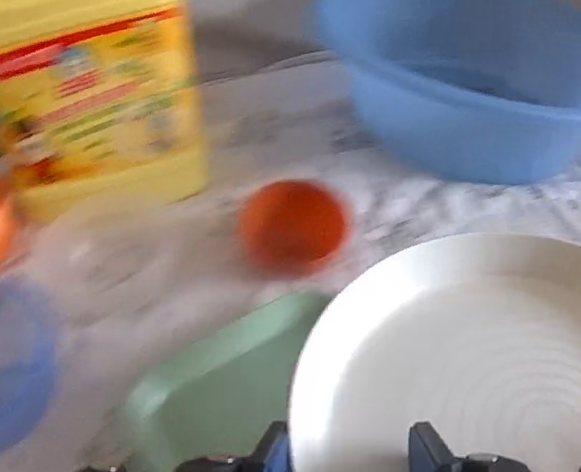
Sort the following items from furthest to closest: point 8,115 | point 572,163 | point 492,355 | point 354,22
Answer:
point 354,22, point 572,163, point 8,115, point 492,355

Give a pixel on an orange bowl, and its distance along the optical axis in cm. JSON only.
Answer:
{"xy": [294, 230], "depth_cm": 34.3}

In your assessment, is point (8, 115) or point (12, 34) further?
point (8, 115)

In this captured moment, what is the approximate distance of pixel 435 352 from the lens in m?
0.18

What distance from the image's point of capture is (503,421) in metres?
0.16

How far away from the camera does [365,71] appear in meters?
0.34

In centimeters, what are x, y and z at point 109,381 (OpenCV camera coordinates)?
(-10.4, 7.9, 28.1)

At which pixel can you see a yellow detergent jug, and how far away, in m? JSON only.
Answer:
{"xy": [87, 61], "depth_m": 0.317}

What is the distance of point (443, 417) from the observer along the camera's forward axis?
16.4 centimetres

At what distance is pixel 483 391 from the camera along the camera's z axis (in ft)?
0.56

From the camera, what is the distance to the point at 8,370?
0.29 metres

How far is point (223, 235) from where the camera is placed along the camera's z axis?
363 mm

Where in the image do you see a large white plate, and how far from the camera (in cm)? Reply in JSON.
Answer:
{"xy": [516, 362], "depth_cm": 17.8}

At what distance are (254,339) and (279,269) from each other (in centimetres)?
4.4

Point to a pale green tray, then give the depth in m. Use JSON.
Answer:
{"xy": [230, 377], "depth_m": 0.280}

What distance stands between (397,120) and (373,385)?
9.63 inches

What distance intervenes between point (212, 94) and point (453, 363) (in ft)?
1.19

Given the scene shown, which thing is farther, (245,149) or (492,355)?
(245,149)

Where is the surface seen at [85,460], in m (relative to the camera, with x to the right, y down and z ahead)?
(-0.109, 0.111, 0.243)

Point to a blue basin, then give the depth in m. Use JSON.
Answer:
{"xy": [481, 69], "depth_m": 0.509}

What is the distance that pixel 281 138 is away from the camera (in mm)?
453

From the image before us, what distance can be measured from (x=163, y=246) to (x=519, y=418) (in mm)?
264
